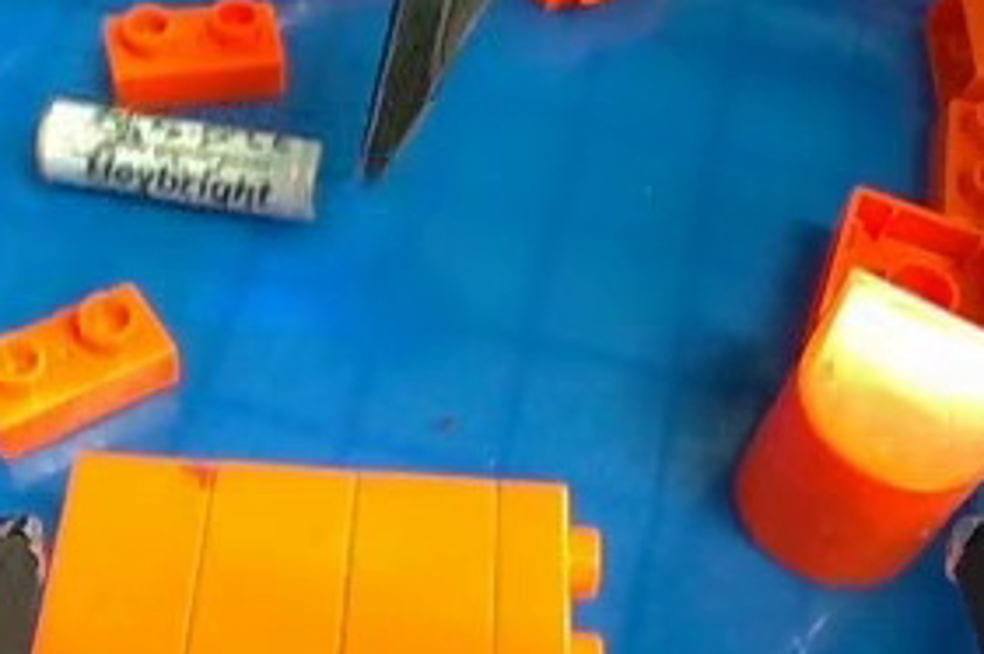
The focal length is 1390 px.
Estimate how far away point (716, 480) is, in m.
0.211
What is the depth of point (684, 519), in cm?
20.7
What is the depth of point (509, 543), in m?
0.171
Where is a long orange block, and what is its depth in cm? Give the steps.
Pixel: (302, 592)
Endpoints: (197, 589), (340, 601)
Size in the image = sqrt((340 - 197)**2 + (601 - 589)**2) = 144 px
Actual size ~ 1.7 cm
Distance from the camera = focal length * actual size / size in the image = 1390 * 1.7 / 144 = 16.4 cm
